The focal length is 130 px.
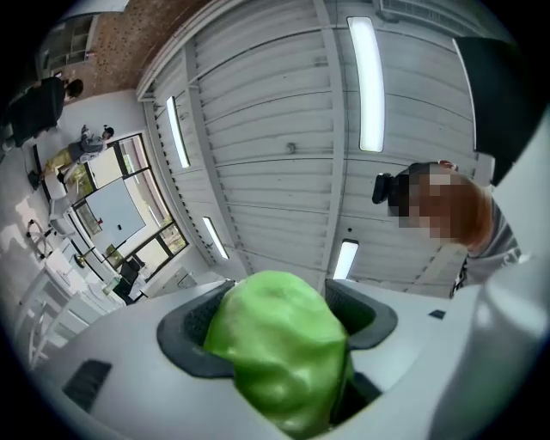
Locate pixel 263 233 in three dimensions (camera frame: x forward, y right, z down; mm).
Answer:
(2473, -256, 266)

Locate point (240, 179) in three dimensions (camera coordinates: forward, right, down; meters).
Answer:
(1.988, -0.584, -0.646)

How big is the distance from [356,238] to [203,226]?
3617 mm

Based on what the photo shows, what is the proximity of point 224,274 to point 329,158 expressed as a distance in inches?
188.73

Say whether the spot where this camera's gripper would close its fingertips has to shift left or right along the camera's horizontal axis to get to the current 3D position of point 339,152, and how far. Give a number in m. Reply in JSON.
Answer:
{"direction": "right", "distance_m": 0.645}

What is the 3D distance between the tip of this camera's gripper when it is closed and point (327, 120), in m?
1.580

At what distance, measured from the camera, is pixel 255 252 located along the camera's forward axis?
295.0cm

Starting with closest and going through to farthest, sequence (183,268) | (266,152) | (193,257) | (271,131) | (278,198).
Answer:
(271,131), (266,152), (278,198), (183,268), (193,257)

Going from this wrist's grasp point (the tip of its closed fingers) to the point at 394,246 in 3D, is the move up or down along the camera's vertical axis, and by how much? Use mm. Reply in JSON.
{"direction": "down", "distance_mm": 344}

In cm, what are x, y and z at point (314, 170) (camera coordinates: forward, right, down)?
(148.2, 46.1, -59.2)

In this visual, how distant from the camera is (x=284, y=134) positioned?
4.510 feet

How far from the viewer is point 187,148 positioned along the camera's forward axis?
2059 mm

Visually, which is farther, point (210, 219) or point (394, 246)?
point (210, 219)

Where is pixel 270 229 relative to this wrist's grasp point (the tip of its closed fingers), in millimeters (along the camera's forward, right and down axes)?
(2228, -125, 135)

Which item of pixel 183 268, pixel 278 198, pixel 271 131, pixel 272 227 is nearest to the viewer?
pixel 271 131

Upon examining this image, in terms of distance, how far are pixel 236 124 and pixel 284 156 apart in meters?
0.816

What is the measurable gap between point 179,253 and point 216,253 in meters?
1.227

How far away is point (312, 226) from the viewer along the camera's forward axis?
76.32 inches

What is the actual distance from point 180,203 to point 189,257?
69.02 inches

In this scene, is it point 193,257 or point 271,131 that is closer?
point 271,131

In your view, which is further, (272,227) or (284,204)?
(272,227)

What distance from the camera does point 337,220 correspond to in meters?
1.714

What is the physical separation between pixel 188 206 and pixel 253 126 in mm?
2847

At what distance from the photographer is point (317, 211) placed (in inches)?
69.75

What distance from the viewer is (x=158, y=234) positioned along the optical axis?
2.916 m

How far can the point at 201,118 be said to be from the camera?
5.070 ft

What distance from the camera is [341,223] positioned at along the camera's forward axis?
1.717m
